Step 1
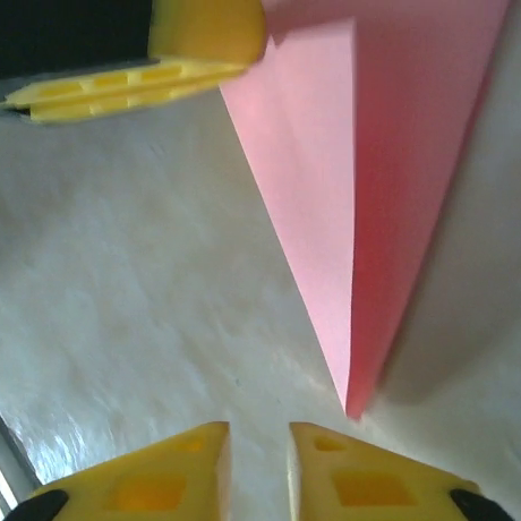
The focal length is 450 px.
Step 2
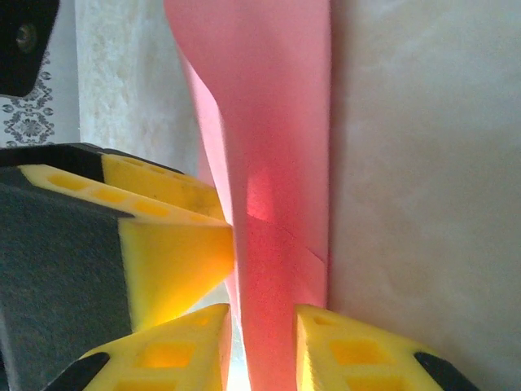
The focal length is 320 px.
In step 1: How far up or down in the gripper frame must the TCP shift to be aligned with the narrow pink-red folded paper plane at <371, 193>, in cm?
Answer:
up: 4.2cm
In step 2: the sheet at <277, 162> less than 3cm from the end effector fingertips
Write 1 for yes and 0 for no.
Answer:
0
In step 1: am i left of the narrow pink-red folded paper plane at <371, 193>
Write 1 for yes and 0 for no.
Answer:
1
